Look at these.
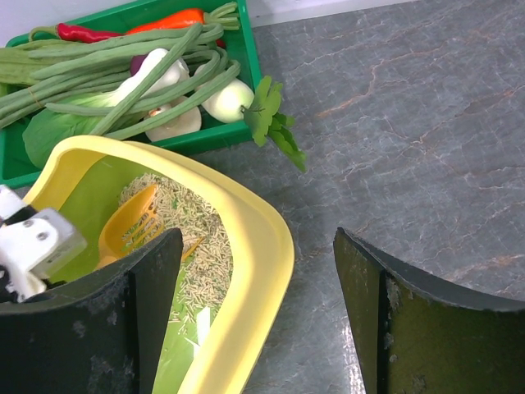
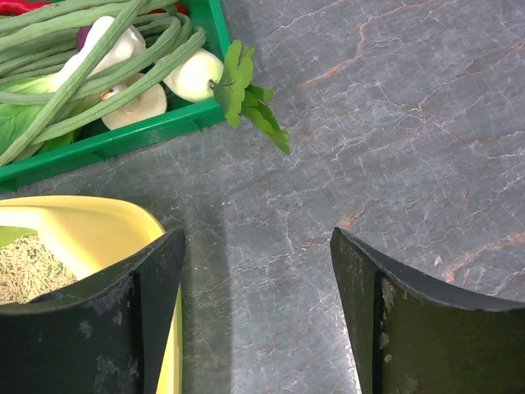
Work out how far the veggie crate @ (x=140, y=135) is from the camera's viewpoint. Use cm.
35.1 cm
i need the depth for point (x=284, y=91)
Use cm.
38.0 cm
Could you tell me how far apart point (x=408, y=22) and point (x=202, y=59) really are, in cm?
24.8 cm
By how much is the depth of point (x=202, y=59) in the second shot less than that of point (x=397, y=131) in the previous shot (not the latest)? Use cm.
9.2 cm
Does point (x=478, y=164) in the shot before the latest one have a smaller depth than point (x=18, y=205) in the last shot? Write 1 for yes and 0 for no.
0
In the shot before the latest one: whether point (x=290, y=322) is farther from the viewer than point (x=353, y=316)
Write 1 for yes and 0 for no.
1
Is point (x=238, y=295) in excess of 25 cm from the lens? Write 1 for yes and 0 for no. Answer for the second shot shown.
1
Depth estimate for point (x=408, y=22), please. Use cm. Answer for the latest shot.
37.4 cm
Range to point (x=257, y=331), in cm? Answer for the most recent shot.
33.0 cm
